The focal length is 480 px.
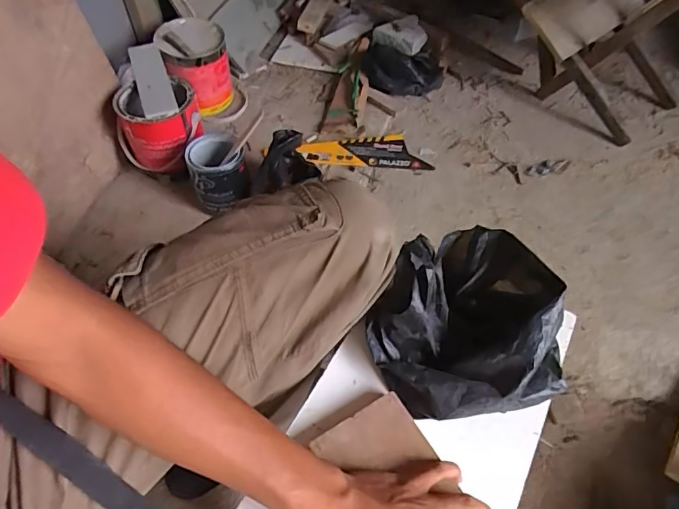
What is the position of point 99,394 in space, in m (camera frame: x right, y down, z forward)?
(-0.166, 0.097, 0.332)

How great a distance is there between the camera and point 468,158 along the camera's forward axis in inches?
41.89

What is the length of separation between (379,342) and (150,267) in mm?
244

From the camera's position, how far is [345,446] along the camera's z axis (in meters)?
0.459

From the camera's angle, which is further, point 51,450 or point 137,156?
point 137,156

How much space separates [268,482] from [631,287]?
777mm

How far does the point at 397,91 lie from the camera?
1178mm

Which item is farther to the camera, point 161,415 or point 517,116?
point 517,116

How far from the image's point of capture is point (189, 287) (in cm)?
40.0

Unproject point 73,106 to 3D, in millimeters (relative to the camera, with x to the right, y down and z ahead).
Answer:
(-494, -274, 892)

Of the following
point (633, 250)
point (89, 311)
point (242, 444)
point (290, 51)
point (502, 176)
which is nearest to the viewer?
point (89, 311)

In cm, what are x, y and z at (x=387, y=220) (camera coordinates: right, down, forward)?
(4.3, -3.0, 43.1)

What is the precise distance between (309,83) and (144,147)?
46.5cm

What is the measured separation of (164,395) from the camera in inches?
13.56

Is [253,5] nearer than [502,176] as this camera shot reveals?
No

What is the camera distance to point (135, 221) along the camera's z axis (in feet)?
3.231

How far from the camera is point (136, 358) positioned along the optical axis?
339 millimetres

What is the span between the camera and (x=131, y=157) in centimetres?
98.4

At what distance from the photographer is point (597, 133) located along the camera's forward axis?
1.131m

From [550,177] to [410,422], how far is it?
0.767m

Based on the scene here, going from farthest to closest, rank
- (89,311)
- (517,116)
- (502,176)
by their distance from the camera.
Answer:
(517,116) > (502,176) > (89,311)

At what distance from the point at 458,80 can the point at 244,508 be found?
112.9 centimetres

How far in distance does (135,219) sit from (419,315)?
2.395 ft
